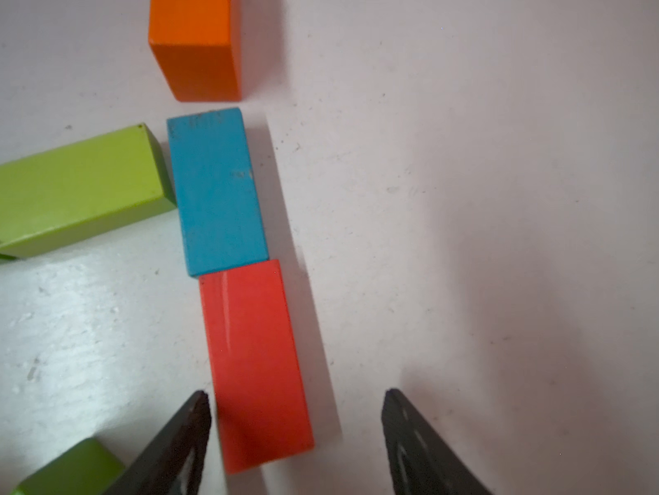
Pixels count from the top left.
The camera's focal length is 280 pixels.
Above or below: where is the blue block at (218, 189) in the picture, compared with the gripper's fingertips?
above

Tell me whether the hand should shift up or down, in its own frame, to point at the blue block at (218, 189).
up

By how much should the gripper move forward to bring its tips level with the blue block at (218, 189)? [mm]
around 40 mm

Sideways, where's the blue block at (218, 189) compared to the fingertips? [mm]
left: 32 mm

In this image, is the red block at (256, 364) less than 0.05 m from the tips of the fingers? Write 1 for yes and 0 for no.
1

